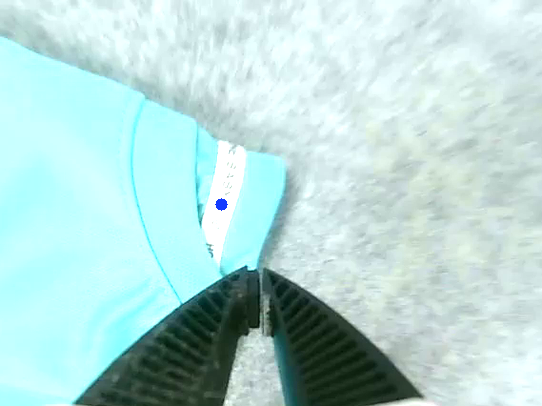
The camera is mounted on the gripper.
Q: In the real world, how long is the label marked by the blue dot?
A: Maybe 0.041m.
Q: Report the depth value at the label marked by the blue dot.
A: Around 0.158m.
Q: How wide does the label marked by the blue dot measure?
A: Somewhere near 0.011m.
